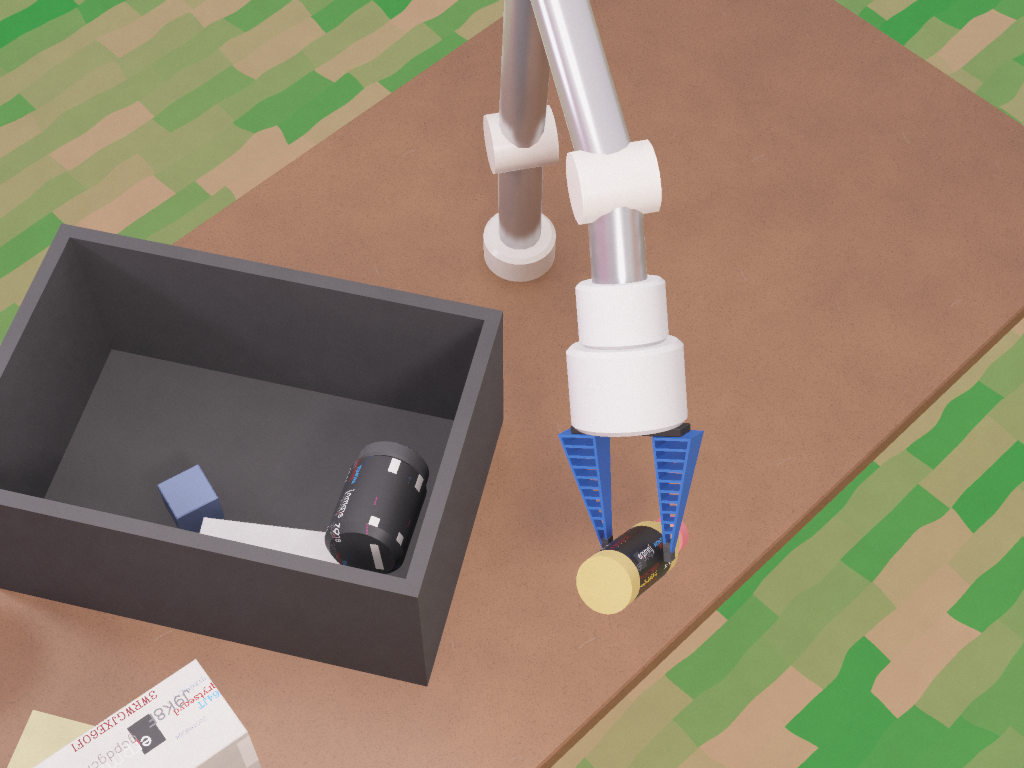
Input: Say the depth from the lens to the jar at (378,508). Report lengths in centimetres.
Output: 124
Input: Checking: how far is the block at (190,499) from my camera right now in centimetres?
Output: 133
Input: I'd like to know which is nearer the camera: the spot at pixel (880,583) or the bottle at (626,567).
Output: bottle at (626,567)
